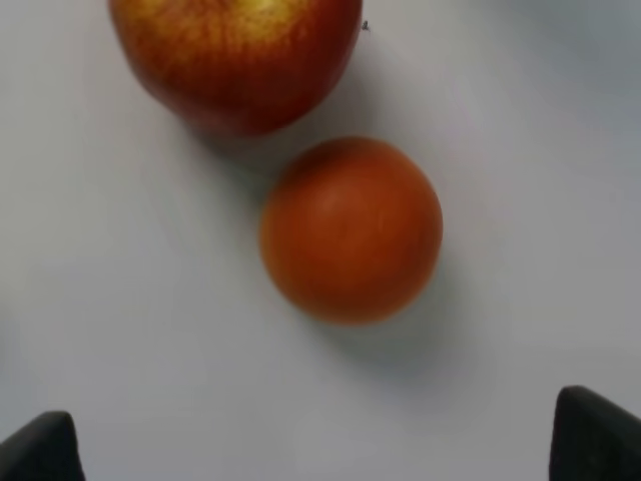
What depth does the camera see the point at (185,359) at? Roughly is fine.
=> Estimated at 24 cm.
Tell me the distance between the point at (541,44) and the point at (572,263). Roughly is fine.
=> Approximately 9 cm.
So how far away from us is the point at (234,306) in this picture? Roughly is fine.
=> I'd estimate 24 cm.
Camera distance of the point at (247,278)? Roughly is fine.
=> The camera is 24 cm from the point at (247,278).
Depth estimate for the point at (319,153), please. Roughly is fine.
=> About 21 cm from the camera.
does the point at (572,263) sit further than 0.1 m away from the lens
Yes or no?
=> Yes
